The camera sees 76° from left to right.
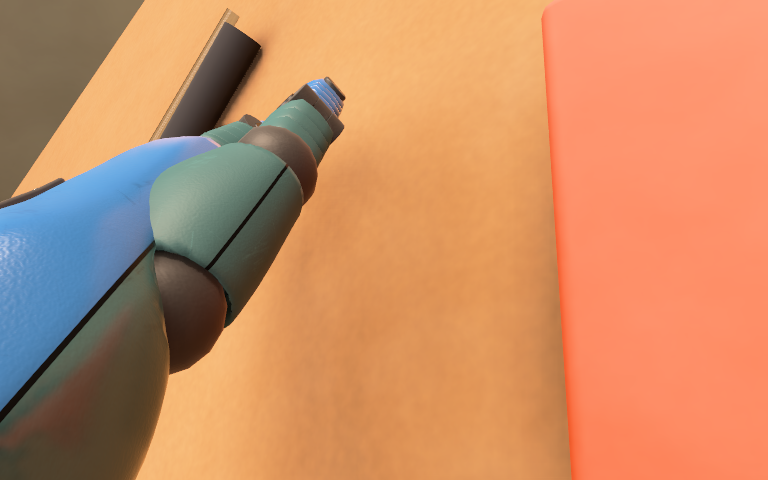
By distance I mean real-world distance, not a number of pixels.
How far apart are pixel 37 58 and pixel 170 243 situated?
286.7cm

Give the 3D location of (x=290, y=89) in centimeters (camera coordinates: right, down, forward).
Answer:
(-5.7, -9.2, 30.4)

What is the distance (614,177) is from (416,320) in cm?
9.5

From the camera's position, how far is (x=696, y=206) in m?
0.094

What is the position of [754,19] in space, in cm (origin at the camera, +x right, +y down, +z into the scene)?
(7.4, -4.4, 9.9)

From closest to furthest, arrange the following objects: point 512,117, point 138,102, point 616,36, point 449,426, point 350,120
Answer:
1. point 616,36
2. point 449,426
3. point 512,117
4. point 350,120
5. point 138,102

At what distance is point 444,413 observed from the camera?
0.163 m

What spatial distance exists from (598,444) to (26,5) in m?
2.823

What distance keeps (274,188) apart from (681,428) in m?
0.087

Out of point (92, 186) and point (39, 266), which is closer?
point (39, 266)

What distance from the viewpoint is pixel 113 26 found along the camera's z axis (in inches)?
91.86

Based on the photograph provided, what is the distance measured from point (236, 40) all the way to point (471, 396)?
11.19 inches

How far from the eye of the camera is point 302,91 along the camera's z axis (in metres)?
0.141

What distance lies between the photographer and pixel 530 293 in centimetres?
15.8

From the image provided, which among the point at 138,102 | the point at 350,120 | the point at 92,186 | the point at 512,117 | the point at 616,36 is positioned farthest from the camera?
the point at 138,102

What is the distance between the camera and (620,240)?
0.333ft

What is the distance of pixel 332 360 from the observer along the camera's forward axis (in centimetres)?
20.3

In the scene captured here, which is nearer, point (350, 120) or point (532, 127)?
point (532, 127)

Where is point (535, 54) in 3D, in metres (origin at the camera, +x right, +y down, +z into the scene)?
(0.058, -0.071, 0.190)

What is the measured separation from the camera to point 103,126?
54.6cm

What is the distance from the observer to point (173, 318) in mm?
79

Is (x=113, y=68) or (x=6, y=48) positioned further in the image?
(x=6, y=48)
